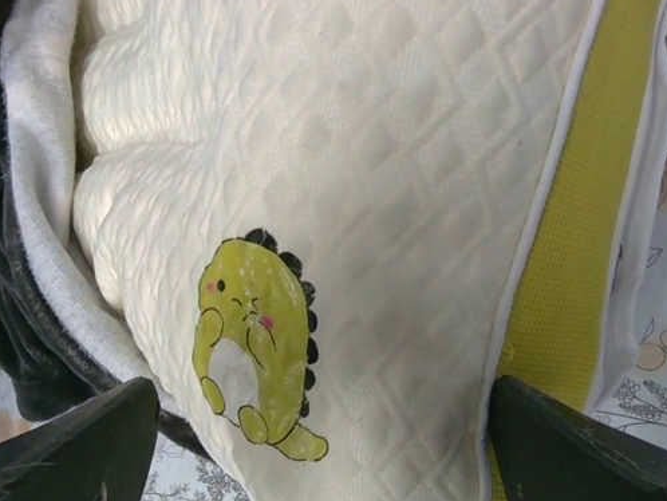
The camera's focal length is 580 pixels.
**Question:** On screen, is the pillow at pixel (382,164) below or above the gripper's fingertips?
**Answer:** The pillow at pixel (382,164) appears above the gripper's fingertips in the picture.

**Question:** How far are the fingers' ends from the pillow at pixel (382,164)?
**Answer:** It's 5.8 cm.

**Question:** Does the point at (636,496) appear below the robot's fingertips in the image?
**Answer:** Yes.

